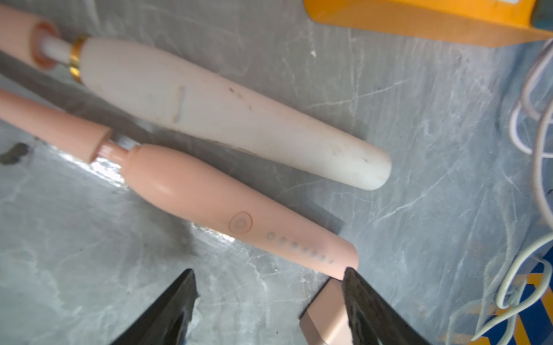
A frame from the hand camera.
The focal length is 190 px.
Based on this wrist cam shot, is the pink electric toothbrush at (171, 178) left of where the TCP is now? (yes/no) yes
